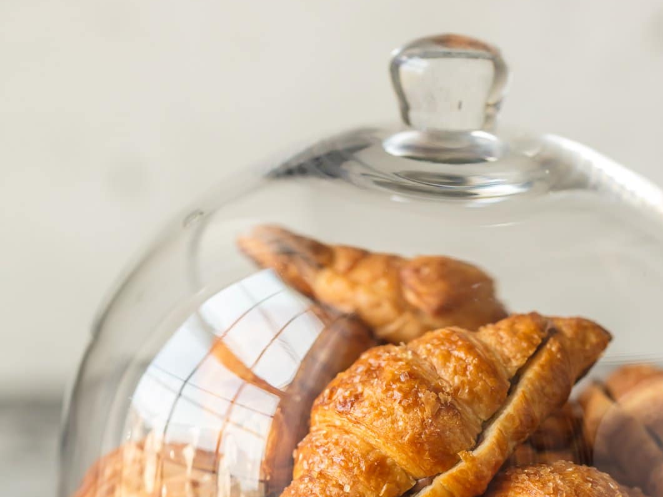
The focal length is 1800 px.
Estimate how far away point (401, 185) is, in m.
0.648
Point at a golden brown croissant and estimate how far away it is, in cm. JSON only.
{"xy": [409, 447], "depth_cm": 57.3}
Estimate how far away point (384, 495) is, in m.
0.575
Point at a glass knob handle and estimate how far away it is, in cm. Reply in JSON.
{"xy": [448, 83], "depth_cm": 65.8}
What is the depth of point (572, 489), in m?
0.578
